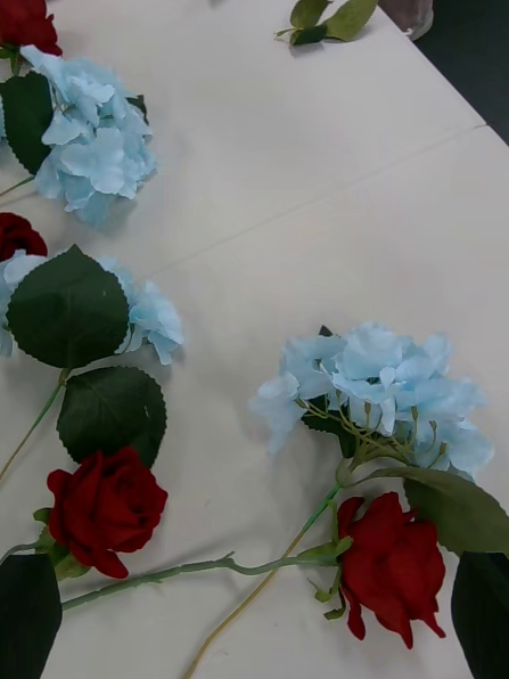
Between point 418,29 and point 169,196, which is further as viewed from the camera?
point 418,29

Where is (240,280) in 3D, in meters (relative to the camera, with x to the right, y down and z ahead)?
(-0.013, -0.055, 0.419)

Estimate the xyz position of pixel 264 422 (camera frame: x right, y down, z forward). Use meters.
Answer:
(0.008, 0.068, 0.369)

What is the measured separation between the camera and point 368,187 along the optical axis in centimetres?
43.9

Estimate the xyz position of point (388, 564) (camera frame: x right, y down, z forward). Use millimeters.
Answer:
(79, 133, 263)

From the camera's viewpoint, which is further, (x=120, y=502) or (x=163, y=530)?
(x=163, y=530)

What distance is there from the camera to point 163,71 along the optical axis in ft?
1.755

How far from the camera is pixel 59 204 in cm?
48.0

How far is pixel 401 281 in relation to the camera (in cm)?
39.9

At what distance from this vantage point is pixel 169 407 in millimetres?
383

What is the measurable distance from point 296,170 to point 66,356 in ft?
0.941

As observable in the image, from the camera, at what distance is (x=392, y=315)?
1.277 ft

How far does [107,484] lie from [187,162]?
0.340 m

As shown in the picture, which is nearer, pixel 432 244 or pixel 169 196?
pixel 432 244

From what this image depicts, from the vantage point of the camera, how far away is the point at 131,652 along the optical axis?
31.9 cm

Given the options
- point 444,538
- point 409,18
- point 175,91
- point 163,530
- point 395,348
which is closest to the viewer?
point 395,348

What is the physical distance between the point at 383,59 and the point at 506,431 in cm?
41.3

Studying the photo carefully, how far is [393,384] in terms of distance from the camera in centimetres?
26.8

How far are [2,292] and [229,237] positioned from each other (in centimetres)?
20.6

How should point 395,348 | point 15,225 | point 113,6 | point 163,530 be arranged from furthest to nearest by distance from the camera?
point 113,6, point 15,225, point 163,530, point 395,348

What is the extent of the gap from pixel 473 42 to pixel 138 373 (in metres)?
1.735

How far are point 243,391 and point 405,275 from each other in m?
0.177

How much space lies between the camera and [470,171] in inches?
17.01
